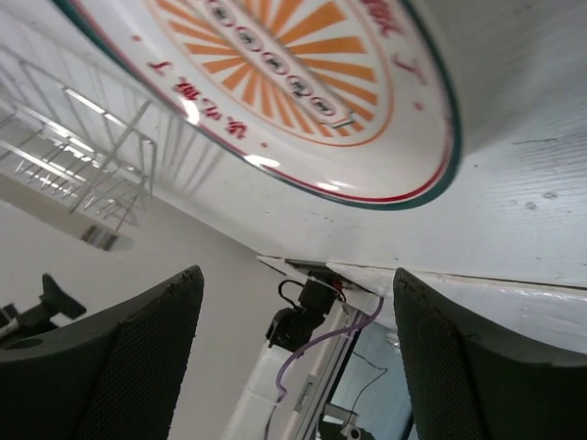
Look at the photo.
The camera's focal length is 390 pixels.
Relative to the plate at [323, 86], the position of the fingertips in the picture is lower.
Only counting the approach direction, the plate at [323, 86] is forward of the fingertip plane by 56 millimeters.
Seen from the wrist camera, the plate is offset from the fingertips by 10 millimeters to the right.
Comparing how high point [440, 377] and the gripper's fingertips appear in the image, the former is lower.
